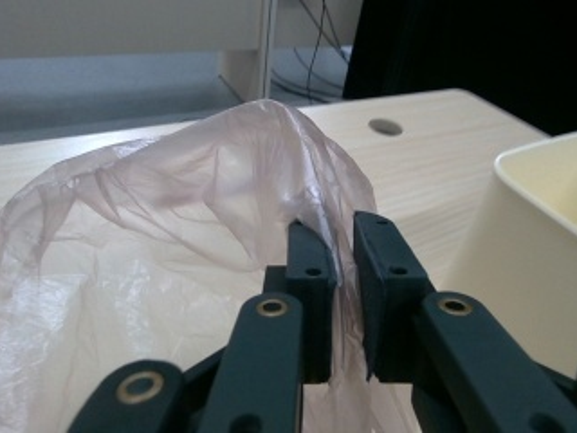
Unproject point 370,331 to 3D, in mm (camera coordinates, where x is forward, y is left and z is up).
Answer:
(81, -17, -24)

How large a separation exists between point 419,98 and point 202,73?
6.228 feet

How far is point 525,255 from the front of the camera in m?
0.197

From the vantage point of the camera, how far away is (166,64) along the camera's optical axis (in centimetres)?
231.1

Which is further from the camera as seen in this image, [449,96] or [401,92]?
[401,92]

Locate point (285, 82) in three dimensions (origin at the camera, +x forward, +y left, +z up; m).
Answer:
(2.270, 0.014, 0.779)

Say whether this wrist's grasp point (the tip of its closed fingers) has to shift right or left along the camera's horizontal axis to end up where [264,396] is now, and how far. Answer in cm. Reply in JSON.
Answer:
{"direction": "left", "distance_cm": 1.8}

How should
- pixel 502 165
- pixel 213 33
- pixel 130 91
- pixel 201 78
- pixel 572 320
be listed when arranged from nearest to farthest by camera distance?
pixel 572 320 → pixel 502 165 → pixel 213 33 → pixel 130 91 → pixel 201 78

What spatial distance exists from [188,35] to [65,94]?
756 millimetres

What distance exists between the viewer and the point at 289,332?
6.4cm

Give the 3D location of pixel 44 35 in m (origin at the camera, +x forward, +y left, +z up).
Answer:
(1.341, 0.817, 0.608)

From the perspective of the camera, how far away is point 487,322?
6.4 centimetres

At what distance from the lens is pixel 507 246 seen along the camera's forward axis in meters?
0.205

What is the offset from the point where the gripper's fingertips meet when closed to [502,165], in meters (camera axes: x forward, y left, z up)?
(0.105, -0.108, 0.037)

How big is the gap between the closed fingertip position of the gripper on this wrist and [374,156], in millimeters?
394

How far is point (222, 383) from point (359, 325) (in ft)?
0.137

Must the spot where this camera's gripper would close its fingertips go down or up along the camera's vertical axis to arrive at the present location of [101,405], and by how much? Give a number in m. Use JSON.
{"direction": "down", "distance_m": 0.018}

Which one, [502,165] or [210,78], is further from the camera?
[210,78]

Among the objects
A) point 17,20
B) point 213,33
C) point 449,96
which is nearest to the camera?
point 449,96

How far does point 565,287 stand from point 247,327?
0.184 m

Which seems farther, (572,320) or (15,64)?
(15,64)

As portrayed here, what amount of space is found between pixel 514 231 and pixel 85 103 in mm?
2030

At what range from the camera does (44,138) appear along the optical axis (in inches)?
63.03

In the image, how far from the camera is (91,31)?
139.9 centimetres

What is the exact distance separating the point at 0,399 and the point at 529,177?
0.329 meters

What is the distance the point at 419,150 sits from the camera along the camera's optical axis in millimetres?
511

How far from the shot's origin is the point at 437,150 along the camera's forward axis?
51.7cm
